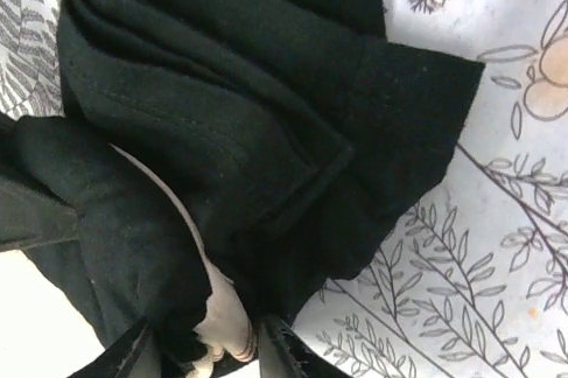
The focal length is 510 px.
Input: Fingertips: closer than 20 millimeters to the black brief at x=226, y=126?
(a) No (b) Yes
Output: (a) No
